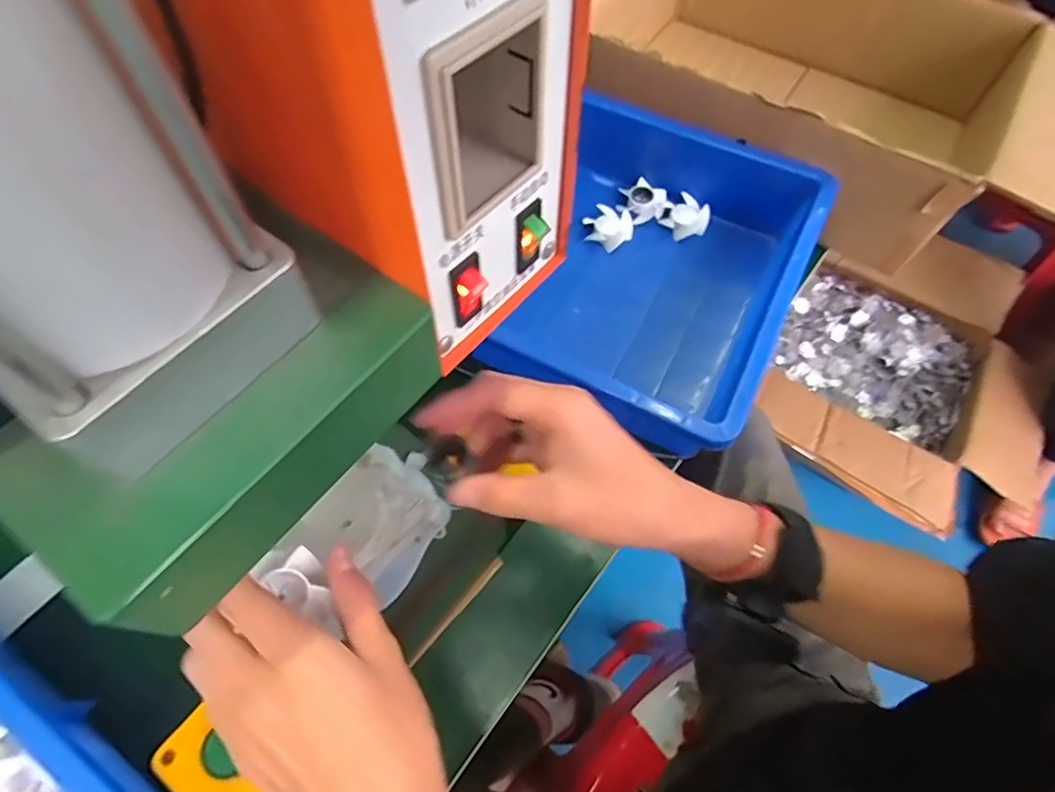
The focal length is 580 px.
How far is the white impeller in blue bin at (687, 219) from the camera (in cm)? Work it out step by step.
Endpoints: (697, 200), (673, 240)
Real size ≈ 4.5 cm
Size in the image = √((697 - 673)² + (240 - 200)²) = 47 px
Depth = focal length × real size / size in the image = 580 × 4.5 / 47 = 55.5 cm
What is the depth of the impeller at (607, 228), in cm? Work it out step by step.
Endpoints: (582, 224), (634, 224)
Real size ≈ 5.1 cm
Size in the image = 634 - 582 = 52 px
Depth = focal length × real size / size in the image = 580 × 5.1 / 52 = 56.9 cm
